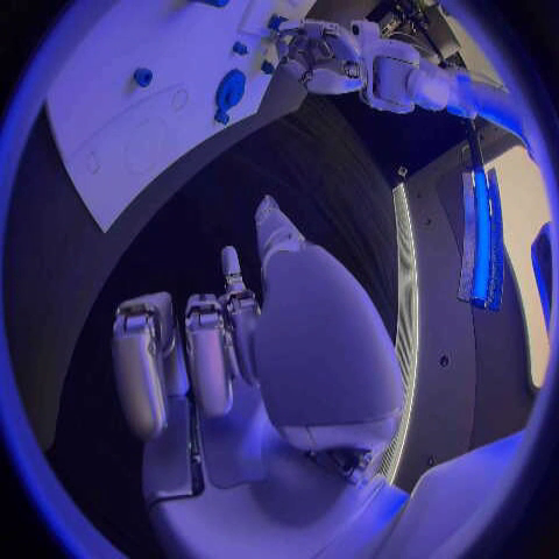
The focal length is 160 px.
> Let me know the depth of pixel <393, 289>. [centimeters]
about 128.0 centimeters
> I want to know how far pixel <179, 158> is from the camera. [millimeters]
about 216 millimeters
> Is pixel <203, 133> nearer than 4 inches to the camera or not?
no
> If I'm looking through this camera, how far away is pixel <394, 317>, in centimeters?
about 121.3 centimeters
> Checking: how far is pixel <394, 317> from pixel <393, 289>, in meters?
about 0.221 meters
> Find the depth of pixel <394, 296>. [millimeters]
about 1273 millimeters
